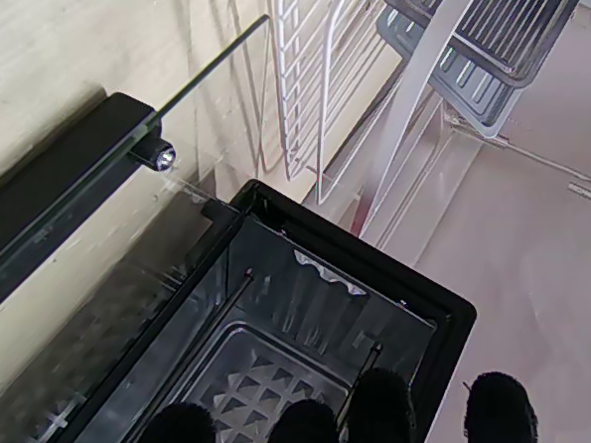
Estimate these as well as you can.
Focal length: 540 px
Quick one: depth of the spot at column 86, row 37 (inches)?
approximately 7.7 inches

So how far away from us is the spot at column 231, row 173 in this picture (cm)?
approximately 37.3 centimeters

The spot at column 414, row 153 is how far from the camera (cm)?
approximately 76.1 centimeters

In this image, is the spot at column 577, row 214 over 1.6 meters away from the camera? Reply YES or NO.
NO

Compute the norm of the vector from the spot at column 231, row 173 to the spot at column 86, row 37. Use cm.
approximately 18.2 centimeters

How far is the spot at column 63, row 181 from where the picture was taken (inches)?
approximately 7.8 inches

